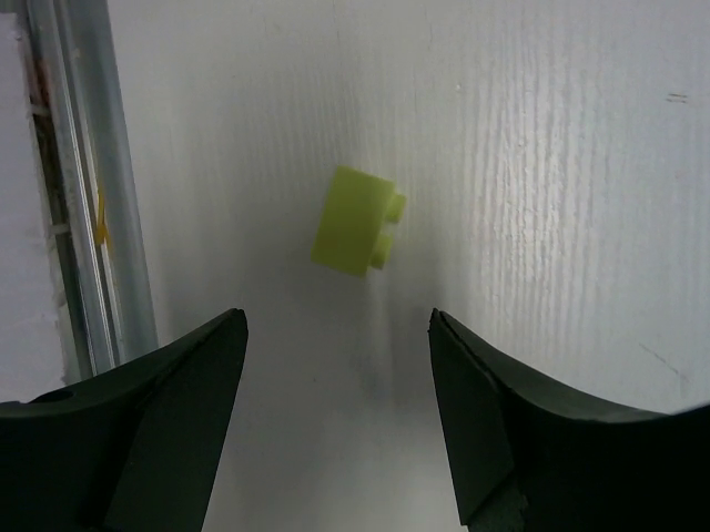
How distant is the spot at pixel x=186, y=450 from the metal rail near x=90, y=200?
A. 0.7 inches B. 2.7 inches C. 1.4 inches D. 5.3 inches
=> D.
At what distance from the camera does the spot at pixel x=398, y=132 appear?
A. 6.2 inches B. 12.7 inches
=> A.
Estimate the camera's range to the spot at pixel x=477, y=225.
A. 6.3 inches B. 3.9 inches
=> A.
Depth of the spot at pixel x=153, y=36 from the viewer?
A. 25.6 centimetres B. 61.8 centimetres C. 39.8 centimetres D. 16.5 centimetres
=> D.
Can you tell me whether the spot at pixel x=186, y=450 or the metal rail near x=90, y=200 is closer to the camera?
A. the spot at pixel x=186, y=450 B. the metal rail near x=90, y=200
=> A.
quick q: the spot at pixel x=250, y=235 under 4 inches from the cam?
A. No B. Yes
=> A.
